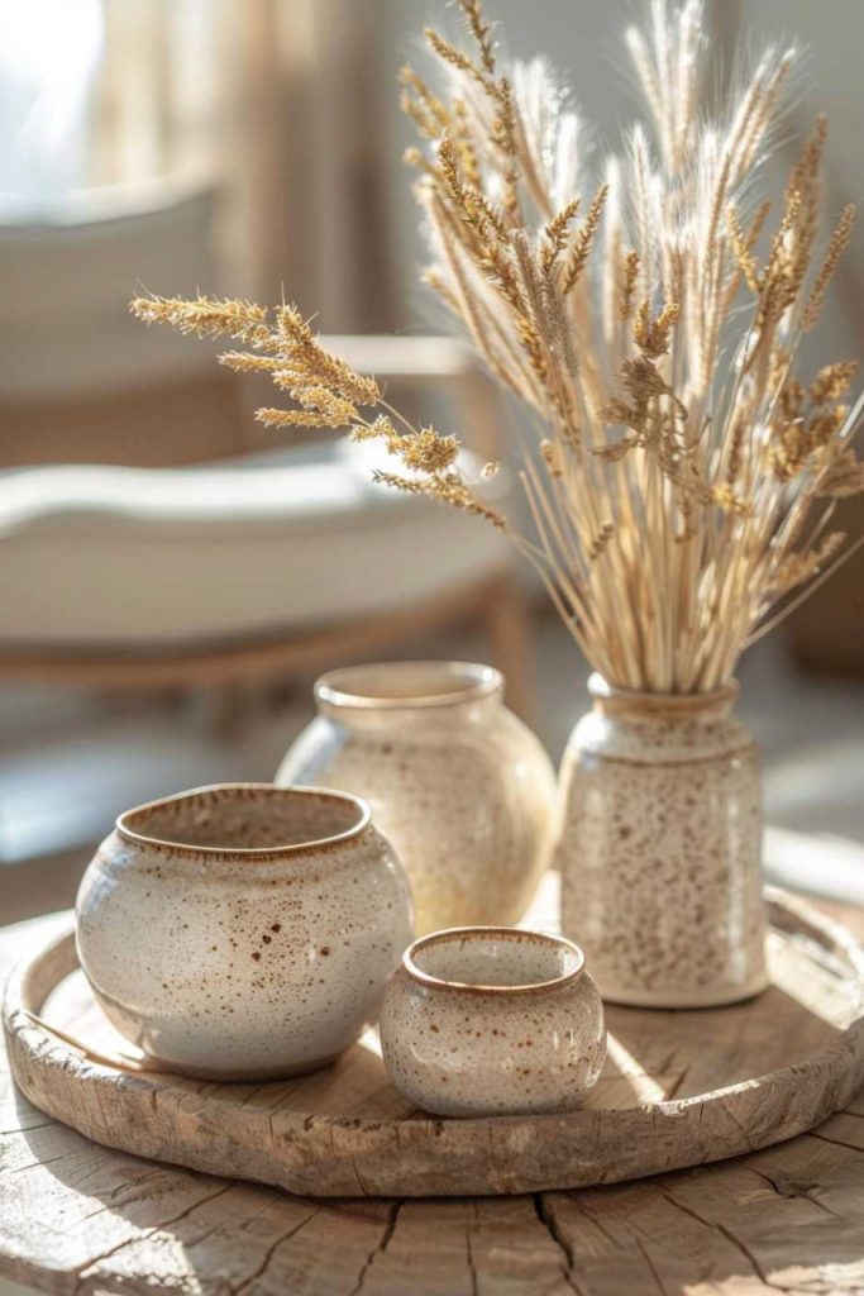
<question>How long would a straight line from the small speckled ceramic pot at [244, 927] to the speckled ceramic vase at [662, 849] be?</question>
<answer>8.7in</answer>
<question>From the image, estimate how long the speckled ceramic vase at [662, 849] really is.</question>
<answer>5.7in</answer>
<question>distance from camera to the small speckled ceramic pot at [244, 927]?</question>
<answer>43.0in</answer>
<question>distance camera the speckled ceramic vase at [662, 849]</question>
<answer>47.8in</answer>
